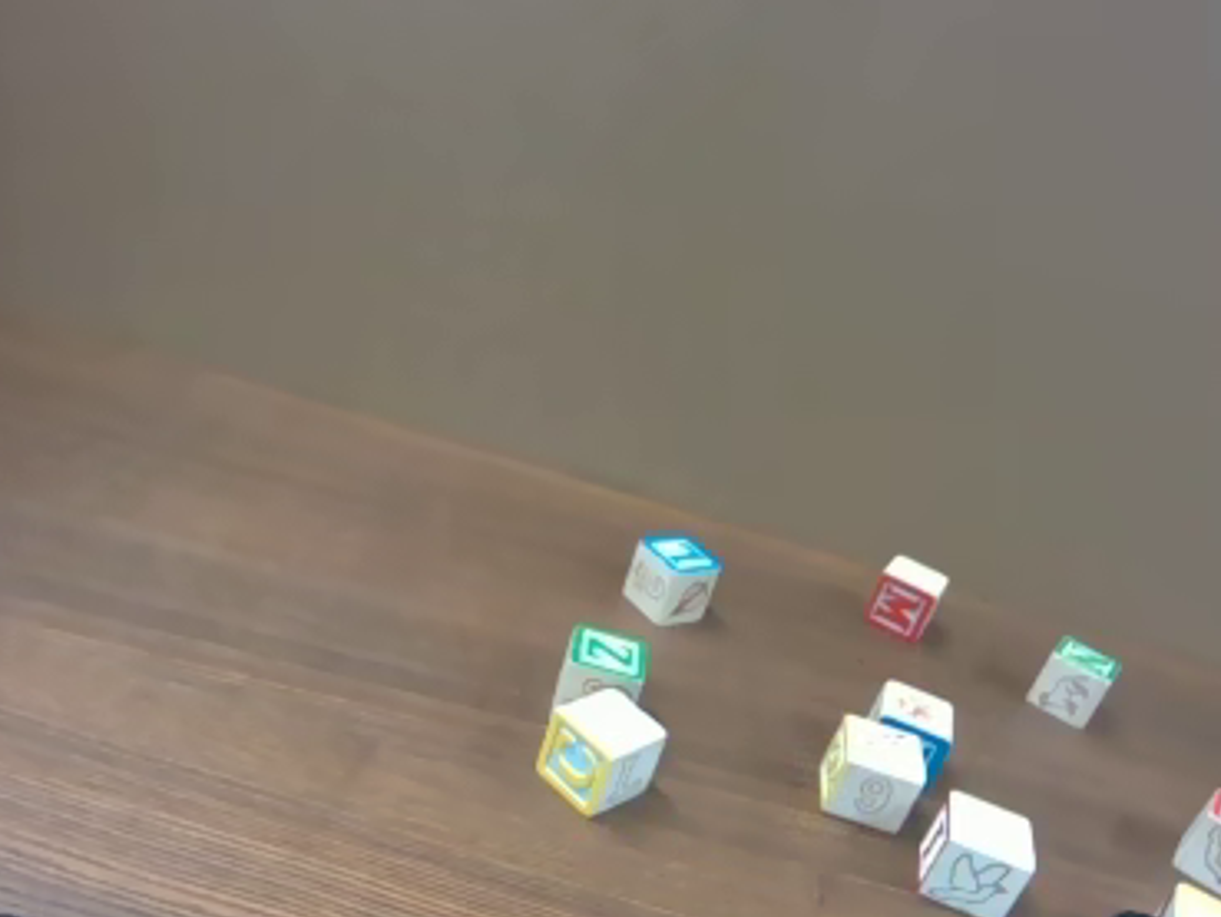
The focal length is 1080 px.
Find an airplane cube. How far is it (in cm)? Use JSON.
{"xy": [981, 839], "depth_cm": 37.6}
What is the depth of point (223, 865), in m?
0.318
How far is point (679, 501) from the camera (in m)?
0.633
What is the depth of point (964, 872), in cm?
37.5
